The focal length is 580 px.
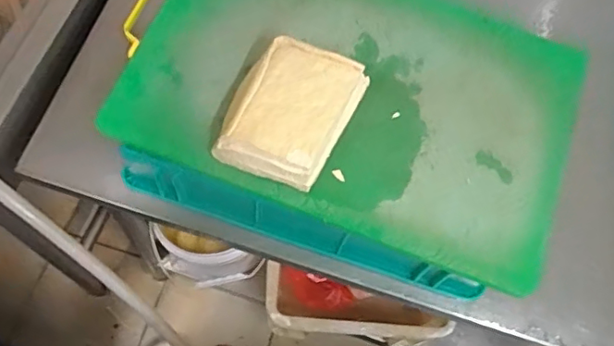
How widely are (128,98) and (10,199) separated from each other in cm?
20.4

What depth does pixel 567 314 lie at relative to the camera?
772mm

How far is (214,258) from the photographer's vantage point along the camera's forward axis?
1167 mm

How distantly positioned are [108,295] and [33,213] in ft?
2.51

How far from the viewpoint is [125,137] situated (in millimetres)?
685

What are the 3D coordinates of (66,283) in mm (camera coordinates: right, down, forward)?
(-626, 287, 1505)

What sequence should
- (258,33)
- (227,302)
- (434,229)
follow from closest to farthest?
1. (434,229)
2. (258,33)
3. (227,302)

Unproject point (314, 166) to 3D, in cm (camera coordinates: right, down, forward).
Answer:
(0.9, -0.7, 64.4)

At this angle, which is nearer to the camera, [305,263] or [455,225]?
[455,225]

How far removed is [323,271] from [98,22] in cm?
50.0

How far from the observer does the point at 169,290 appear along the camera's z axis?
1.44 m

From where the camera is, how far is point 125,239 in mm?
1512

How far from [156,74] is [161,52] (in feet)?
0.12

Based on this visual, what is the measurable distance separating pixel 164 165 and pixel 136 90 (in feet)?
0.33

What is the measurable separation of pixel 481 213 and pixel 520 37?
258 mm

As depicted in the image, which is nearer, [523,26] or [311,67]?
[311,67]

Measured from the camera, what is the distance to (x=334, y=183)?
0.69 metres

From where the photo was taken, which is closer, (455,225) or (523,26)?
(455,225)

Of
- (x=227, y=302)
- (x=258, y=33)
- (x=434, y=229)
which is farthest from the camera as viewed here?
(x=227, y=302)

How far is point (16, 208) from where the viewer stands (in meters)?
0.74

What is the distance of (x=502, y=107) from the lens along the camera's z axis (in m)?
0.74

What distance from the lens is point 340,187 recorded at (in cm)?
68.3

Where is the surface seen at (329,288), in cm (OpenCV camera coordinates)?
(4.9, 24.8, 124.7)
